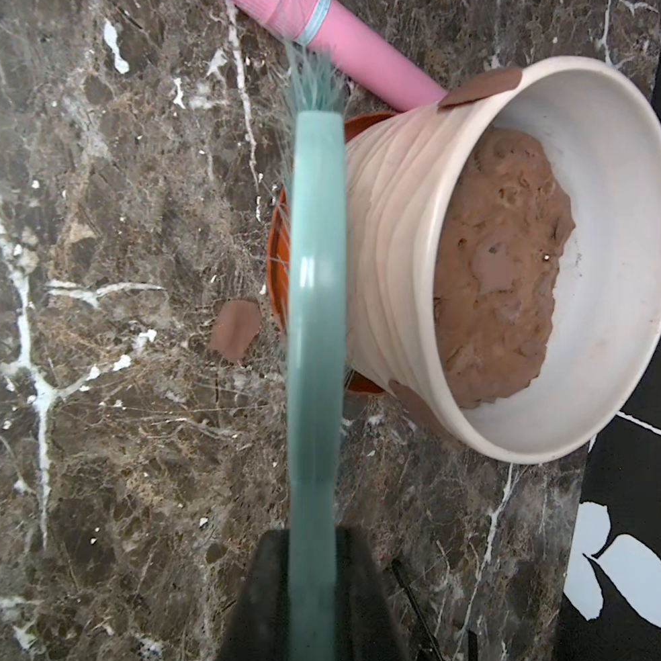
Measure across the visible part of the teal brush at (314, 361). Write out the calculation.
Actual span ≈ 1.0 cm
Opposite edges: (287, 361), (345, 361)
Apparent span = 345 − 287 = 58 px
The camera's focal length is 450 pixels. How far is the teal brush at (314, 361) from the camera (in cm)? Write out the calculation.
Distance = focal length × actual span ÷ apparent span = 450 × 1.0 ÷ 58 = 7.8 cm
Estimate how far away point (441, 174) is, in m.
0.199
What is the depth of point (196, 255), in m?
0.329
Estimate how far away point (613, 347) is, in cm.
30.0
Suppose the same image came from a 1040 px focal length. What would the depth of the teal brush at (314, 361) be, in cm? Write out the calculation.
Distance = focal length × actual span ÷ apparent span = 1040 × 1.0 ÷ 58 = 17.9 cm
